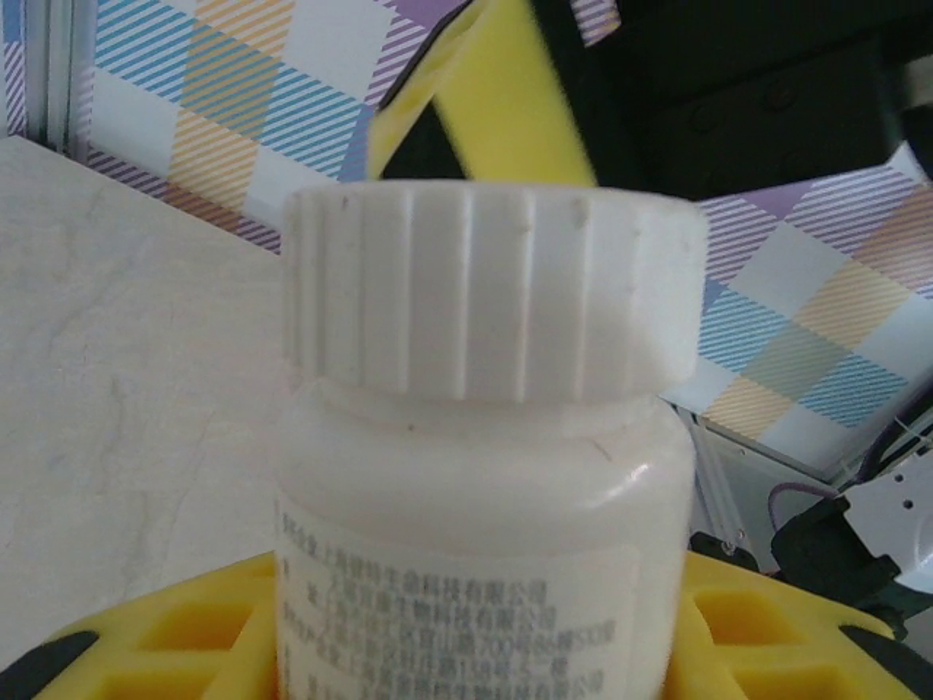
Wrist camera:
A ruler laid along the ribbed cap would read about 0.04 metres.
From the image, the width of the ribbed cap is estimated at 0.02 metres.
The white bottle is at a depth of 0.05 metres.
